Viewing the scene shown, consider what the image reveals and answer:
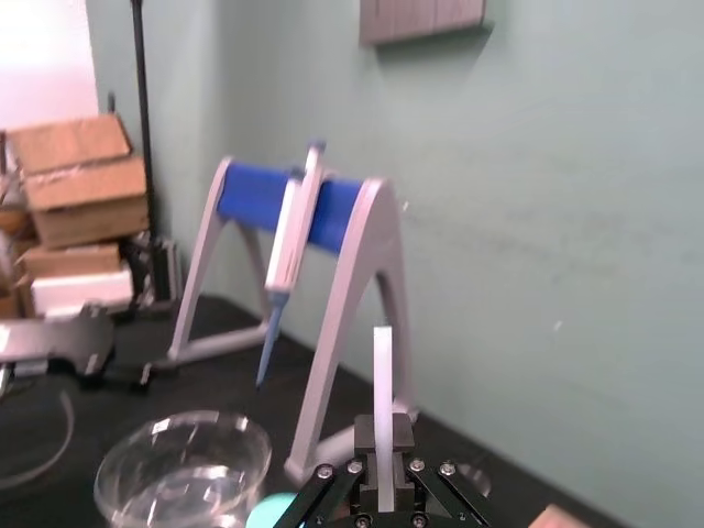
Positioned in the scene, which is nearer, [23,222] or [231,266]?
[231,266]

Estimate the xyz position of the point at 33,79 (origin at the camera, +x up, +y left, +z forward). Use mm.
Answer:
(905, 1526, 2031)

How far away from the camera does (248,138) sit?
3.961 ft

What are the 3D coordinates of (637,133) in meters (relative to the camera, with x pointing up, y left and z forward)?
(0.174, -0.356, 0.544)

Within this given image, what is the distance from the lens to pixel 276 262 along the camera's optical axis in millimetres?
414

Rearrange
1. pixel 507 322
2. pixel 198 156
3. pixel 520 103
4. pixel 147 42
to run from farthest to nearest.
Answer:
1. pixel 147 42
2. pixel 198 156
3. pixel 507 322
4. pixel 520 103

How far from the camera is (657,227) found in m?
0.545

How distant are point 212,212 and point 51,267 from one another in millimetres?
1313

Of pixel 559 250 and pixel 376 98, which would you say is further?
pixel 376 98

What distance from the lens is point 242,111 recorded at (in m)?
1.211

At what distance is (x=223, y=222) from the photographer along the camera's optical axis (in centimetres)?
58.0

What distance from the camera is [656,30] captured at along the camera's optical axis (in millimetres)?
515

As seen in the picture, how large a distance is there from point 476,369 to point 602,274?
0.905 feet

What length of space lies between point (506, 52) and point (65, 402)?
0.755 m

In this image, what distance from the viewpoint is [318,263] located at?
1060mm

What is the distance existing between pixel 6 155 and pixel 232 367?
161.0cm

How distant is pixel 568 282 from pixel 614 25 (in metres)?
0.341

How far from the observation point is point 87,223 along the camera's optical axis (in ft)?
5.292

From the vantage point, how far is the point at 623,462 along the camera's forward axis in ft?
2.026

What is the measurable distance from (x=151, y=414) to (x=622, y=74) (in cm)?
70.4

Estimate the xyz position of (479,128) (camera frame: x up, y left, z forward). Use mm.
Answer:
(232, -199, 702)

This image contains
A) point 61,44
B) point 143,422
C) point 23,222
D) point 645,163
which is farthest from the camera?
point 61,44

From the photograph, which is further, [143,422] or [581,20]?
[581,20]
